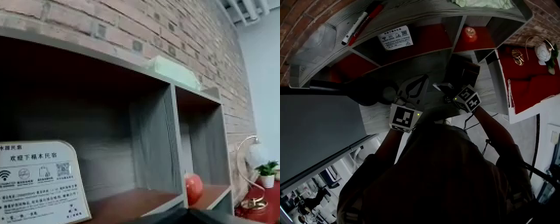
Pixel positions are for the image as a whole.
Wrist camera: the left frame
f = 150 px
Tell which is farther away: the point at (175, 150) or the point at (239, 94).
the point at (239, 94)
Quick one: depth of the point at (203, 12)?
approx. 92.5cm
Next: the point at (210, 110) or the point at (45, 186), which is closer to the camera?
the point at (45, 186)
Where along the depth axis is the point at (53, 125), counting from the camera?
approx. 27.0cm
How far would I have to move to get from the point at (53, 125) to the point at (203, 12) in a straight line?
approx. 111.7cm
